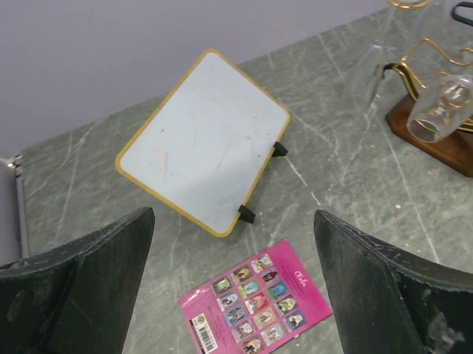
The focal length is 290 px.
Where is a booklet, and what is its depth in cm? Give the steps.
Location: (250, 310)
Endpoints: (194, 342), (310, 277)
Size in pixels = sqrt((310 - 194)^2 + (342 - 277)^2) = 133 px
Real size ≈ 19.7 cm
Distance from the camera = focal length * real size / size in pixels = 290 * 19.7 / 133 = 43.0 cm
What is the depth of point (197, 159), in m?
0.480
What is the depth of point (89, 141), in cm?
63.4
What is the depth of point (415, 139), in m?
0.550
